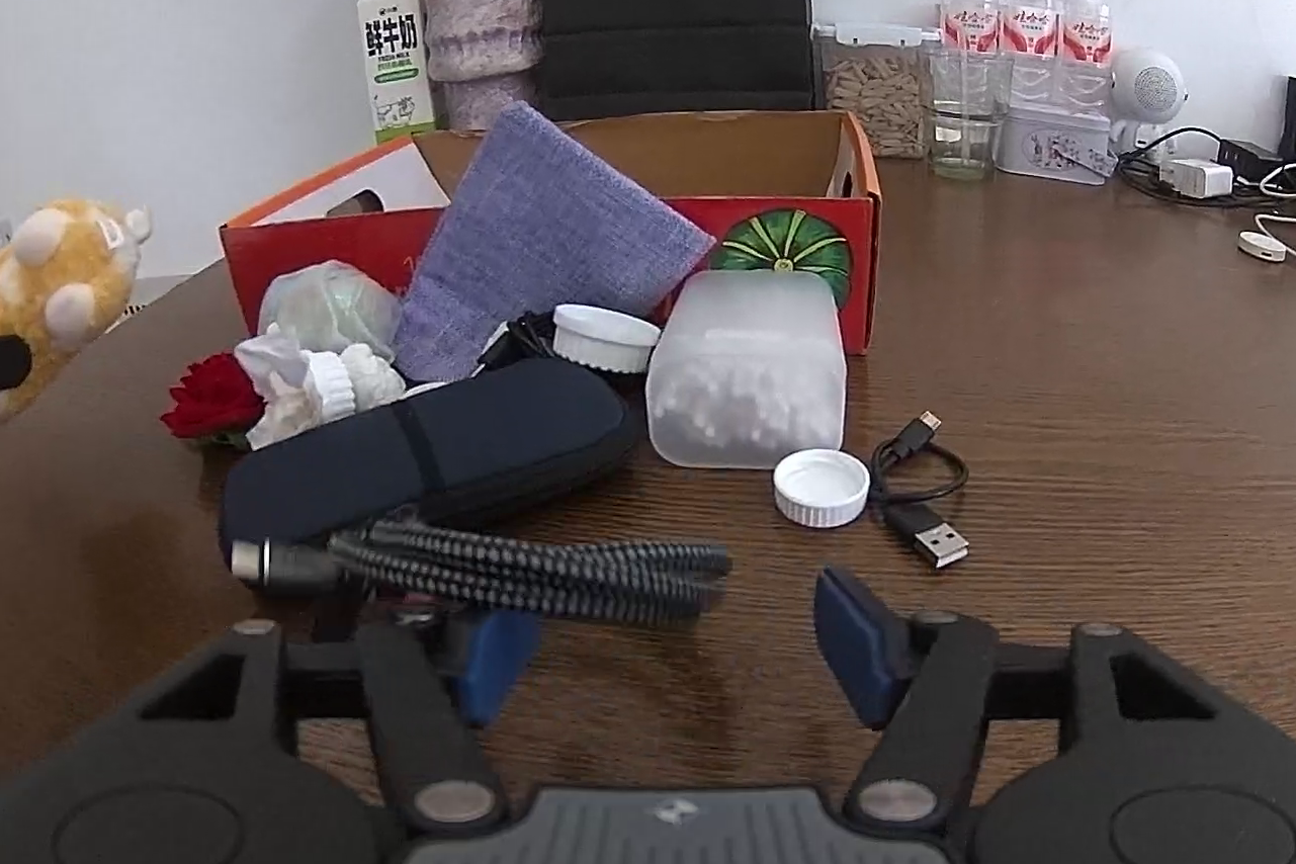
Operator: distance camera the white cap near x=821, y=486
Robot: 231 mm
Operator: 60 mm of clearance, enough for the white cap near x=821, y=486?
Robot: yes
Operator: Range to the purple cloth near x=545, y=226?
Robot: 293 mm
